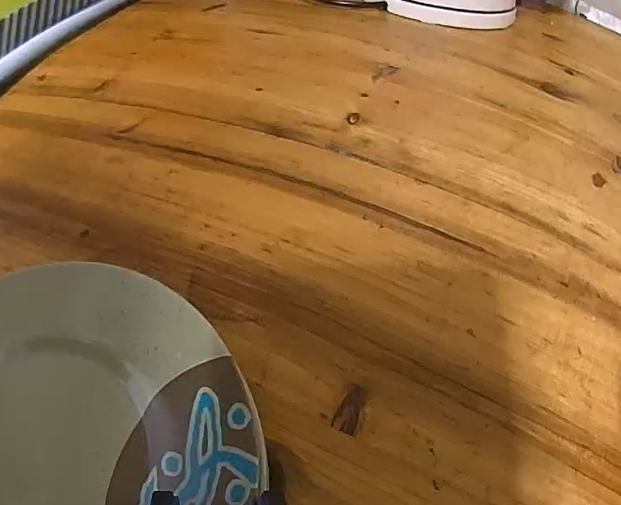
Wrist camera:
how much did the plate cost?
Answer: Can't tell the plate's price from the photo.
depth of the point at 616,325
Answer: around 7.5 inches
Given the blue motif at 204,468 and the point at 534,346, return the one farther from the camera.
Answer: the point at 534,346
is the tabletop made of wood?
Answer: Yes, it has visible wood grain and knots.
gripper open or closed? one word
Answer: Open
